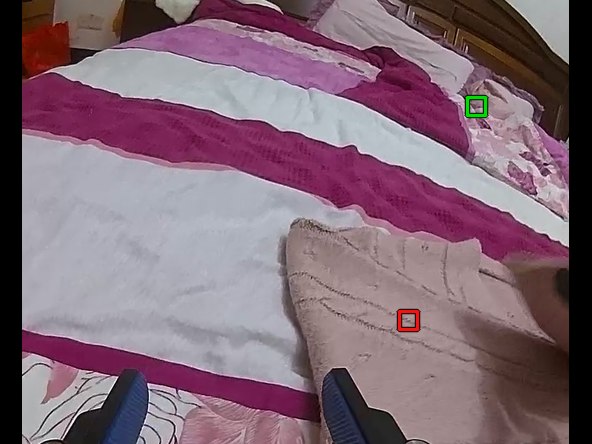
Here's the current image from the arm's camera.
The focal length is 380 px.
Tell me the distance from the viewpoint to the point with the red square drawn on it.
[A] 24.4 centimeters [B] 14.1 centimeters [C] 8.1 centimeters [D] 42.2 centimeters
[A]
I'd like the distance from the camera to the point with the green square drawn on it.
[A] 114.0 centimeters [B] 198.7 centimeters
[A]
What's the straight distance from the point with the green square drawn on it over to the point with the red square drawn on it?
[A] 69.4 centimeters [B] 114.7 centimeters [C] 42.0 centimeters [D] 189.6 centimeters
[B]
